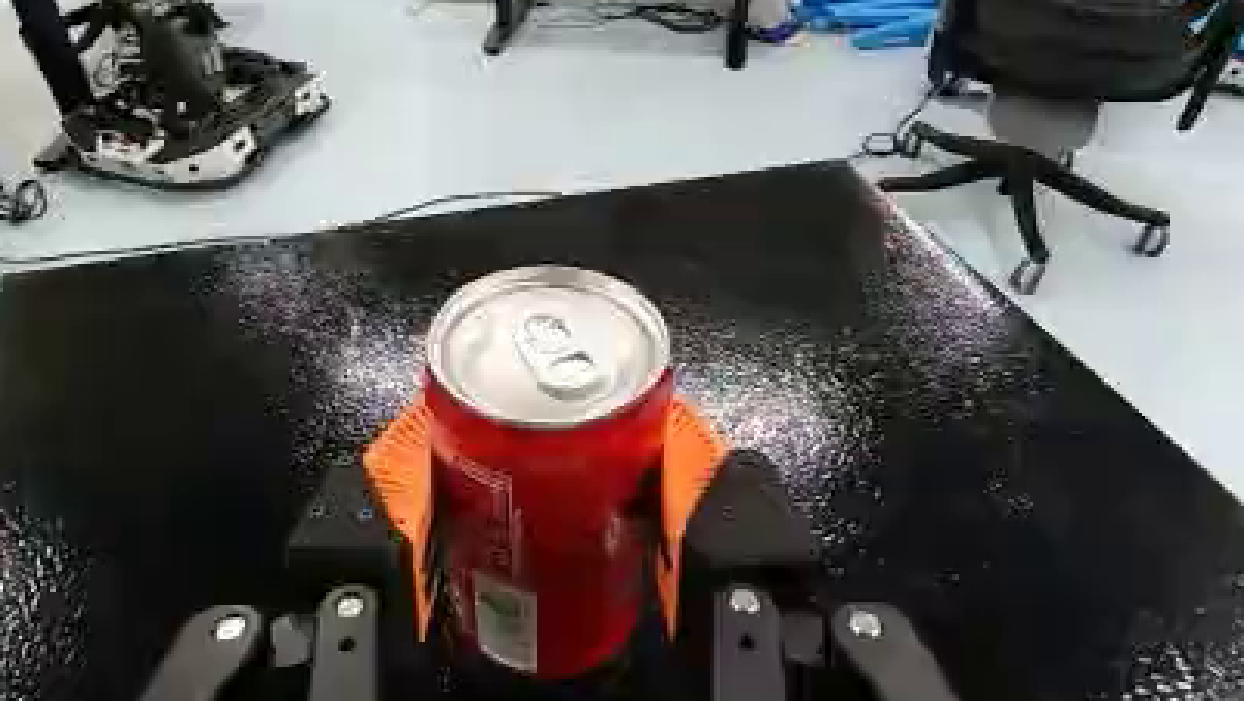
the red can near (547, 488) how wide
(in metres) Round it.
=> 0.05 m
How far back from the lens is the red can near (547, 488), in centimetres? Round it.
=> 16 cm
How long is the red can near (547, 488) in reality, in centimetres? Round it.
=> 11 cm
